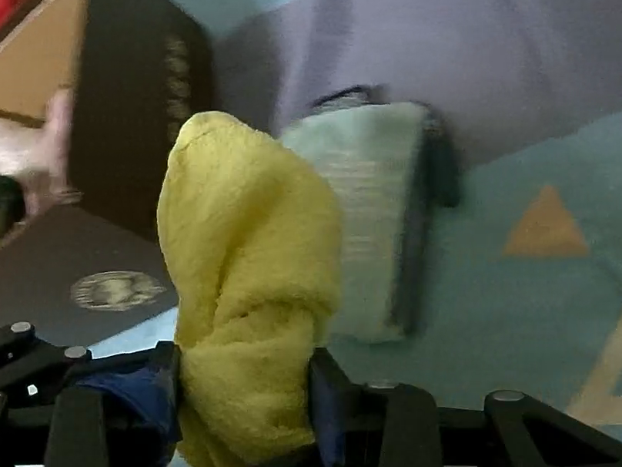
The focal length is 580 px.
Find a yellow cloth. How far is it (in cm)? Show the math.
Pixel: (247, 241)
Edge pixels: (178, 297), (338, 282)
Apparent span = √((338 − 178)² + (297 − 282)²) = 161 px
True span ≈ 4.3 cm
Distance = focal length × true span ÷ apparent span = 580 × 4.3 ÷ 161 = 15.5 cm
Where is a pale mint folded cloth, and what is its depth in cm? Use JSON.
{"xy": [370, 210], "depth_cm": 24.0}
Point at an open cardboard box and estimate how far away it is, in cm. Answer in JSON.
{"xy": [31, 64], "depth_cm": 40.0}
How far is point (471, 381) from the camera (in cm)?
19.7
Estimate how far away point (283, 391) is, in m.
0.132
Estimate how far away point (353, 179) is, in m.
0.250
